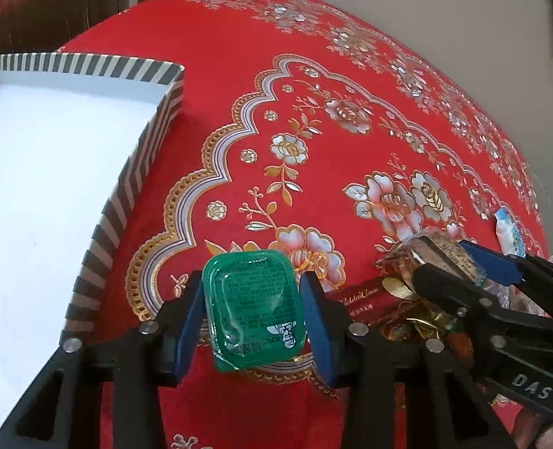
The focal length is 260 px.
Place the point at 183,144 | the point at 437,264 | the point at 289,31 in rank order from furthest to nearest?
the point at 289,31 > the point at 183,144 > the point at 437,264

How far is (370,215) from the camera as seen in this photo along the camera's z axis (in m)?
0.18

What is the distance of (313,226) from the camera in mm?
159

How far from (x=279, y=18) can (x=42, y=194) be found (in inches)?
13.65

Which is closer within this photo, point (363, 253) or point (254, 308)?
point (254, 308)

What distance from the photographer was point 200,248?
0.435 ft

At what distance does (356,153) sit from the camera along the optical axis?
0.651 ft

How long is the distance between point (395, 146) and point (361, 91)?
7.4cm

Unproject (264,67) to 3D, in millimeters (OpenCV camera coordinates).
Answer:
(-8, -143, 211)

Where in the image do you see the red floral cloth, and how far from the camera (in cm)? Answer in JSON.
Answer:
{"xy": [341, 71], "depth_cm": 25.1}

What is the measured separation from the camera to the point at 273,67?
0.708 ft

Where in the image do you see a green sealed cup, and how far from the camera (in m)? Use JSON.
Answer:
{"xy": [253, 309], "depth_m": 0.109}

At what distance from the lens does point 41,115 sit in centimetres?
12.2

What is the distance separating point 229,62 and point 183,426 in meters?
0.27

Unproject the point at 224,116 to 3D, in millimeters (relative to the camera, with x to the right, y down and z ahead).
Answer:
(-36, -77, 172)

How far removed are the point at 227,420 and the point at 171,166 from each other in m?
0.14

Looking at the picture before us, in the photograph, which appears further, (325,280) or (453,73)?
(453,73)

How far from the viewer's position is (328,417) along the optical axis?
116 millimetres

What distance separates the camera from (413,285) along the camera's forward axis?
0.13 m
